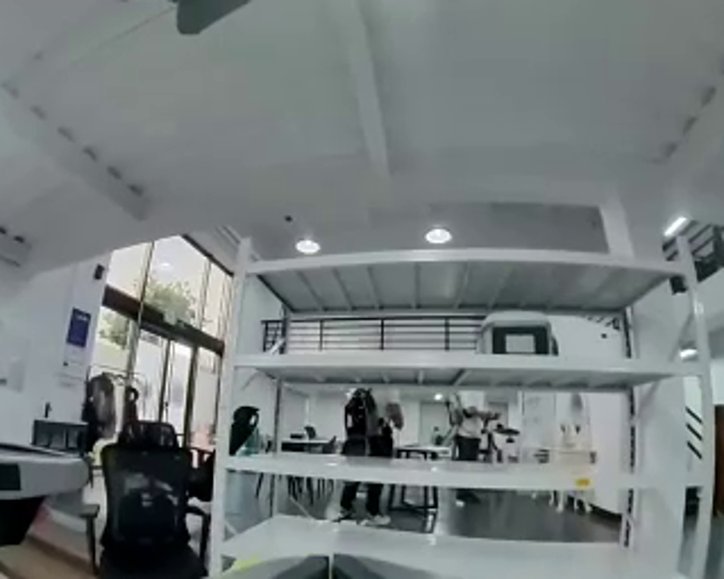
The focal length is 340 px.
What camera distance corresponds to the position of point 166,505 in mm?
1433

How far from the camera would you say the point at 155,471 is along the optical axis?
58.79 inches

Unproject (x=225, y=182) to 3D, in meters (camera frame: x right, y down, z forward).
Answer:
(-0.979, -0.823, 2.489)

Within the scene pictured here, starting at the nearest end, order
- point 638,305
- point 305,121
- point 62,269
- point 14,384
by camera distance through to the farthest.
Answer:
point 638,305 → point 305,121 → point 14,384 → point 62,269

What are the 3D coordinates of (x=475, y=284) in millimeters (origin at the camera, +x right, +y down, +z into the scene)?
(516, -33, 1575)

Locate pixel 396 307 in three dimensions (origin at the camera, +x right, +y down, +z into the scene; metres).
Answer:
(0.188, 0.096, 1.914)

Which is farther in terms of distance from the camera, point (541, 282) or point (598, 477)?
point (541, 282)

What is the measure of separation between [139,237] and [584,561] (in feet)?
12.040

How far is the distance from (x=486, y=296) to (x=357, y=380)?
77.4 cm

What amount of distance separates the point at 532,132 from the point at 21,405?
4.939 m

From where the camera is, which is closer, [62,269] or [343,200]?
[343,200]

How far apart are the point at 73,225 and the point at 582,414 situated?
230.84 inches

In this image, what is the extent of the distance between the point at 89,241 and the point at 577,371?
3.794m

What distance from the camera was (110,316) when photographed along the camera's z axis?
4.310 meters

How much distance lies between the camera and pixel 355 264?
4.648ft

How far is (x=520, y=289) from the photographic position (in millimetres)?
1575

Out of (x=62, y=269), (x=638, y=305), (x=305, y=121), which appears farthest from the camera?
(x=62, y=269)

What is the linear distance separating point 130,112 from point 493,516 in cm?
456.5

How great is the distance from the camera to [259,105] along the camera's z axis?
6.269 ft

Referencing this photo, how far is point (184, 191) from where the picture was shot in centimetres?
254.5

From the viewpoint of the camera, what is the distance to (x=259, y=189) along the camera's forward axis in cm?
244.0

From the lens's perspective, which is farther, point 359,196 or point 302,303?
point 359,196

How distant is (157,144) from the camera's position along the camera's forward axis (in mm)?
2077
